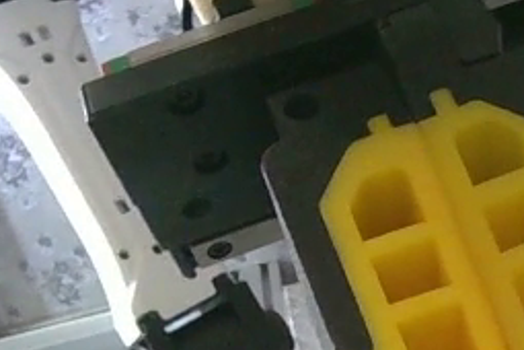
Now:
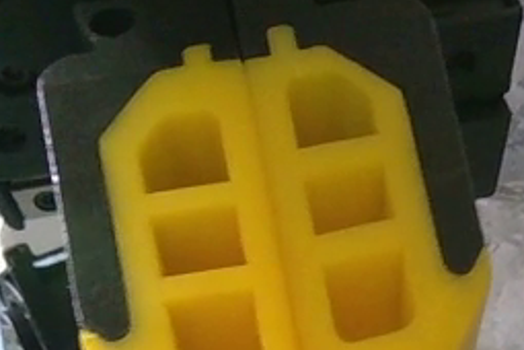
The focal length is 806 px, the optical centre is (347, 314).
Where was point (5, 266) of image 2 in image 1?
[139, 333]
